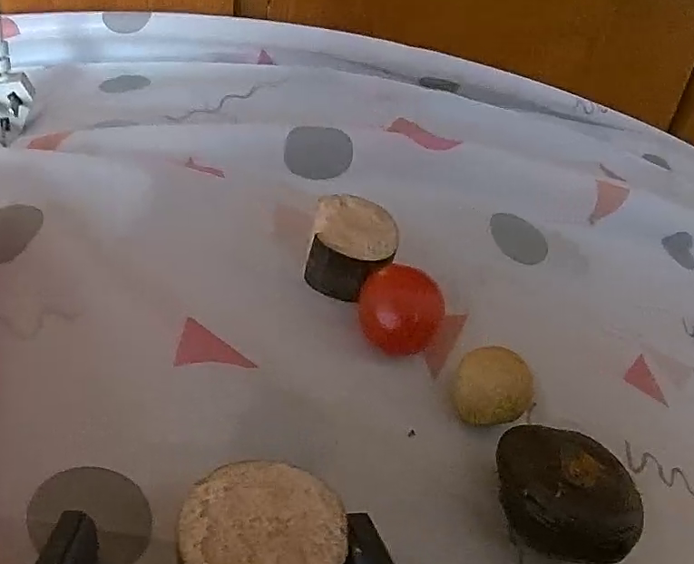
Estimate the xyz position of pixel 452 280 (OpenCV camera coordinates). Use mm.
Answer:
(43, -1, 224)

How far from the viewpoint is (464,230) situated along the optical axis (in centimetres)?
25.0

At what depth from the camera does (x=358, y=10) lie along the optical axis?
1.205 ft

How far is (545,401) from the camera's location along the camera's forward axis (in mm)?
190

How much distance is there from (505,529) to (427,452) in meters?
0.033

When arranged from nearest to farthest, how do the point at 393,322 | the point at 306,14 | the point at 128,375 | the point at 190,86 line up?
the point at 128,375 → the point at 393,322 → the point at 190,86 → the point at 306,14

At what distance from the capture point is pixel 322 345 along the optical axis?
0.177 meters

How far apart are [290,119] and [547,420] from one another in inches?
7.72

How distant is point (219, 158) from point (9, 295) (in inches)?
4.32

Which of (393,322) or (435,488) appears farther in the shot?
(393,322)

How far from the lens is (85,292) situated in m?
0.165

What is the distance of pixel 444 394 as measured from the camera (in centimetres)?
17.7

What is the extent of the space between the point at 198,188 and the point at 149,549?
14.4 cm

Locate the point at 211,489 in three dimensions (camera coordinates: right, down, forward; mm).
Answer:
(-27, 42, 105)

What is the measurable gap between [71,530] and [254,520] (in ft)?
0.121

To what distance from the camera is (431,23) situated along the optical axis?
378 mm

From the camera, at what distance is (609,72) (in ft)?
1.352

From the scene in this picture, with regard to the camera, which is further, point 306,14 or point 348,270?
point 306,14

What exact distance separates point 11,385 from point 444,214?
7.58 inches

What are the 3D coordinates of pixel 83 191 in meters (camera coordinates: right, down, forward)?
(-0.099, -0.038, 0.195)

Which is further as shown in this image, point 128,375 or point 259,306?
point 259,306

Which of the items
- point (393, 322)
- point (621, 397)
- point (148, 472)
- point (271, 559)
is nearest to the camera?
point (271, 559)

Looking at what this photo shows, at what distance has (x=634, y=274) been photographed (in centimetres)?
27.6
